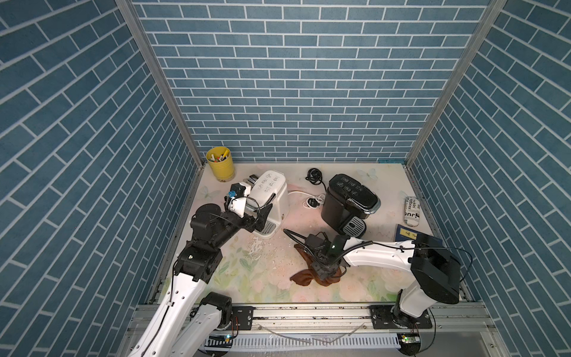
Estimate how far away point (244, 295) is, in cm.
80.1
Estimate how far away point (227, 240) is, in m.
0.577
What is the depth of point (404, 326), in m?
0.720
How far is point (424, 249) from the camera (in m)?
0.503
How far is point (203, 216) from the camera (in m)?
0.502
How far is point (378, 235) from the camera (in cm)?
95.7
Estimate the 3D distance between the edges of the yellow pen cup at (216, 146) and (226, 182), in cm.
18.4
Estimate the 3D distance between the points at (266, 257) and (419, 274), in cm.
60.0
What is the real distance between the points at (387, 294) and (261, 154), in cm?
88.7
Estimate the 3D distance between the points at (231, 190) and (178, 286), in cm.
23.9
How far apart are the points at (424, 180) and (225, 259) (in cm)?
104.4
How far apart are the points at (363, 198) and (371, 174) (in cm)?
41.2
